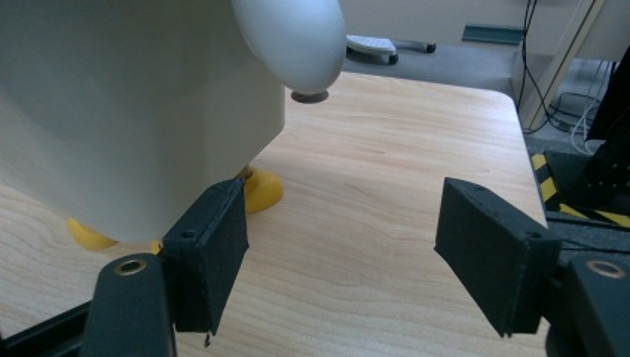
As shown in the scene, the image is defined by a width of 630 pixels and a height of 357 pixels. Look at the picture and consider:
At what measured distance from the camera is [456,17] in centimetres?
124.0

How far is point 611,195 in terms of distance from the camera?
1070 millimetres

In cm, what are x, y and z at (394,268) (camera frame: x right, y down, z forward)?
(5.5, 6.2, 22.2)

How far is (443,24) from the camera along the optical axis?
127.6 centimetres

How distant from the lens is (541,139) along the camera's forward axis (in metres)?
1.358

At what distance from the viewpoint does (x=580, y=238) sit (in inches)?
39.14

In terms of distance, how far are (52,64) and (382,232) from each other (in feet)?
0.699

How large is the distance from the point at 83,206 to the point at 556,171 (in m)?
1.421

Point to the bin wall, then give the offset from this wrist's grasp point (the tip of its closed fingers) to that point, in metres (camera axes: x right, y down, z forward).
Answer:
(135,97), offset (-0.072, -0.035, 0.001)

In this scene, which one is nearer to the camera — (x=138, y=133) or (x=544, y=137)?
(x=138, y=133)

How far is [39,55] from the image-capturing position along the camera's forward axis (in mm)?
93

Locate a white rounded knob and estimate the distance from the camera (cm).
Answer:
(293, 36), 8.1 cm

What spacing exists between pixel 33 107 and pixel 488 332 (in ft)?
0.785

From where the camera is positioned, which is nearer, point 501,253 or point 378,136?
point 501,253

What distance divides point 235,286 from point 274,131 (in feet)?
0.346

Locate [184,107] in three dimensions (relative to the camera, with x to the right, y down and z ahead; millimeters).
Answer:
(-53, -29, 131)

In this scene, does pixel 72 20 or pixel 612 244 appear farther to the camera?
pixel 612 244

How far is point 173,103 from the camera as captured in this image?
0.125m

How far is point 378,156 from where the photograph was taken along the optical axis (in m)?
0.317
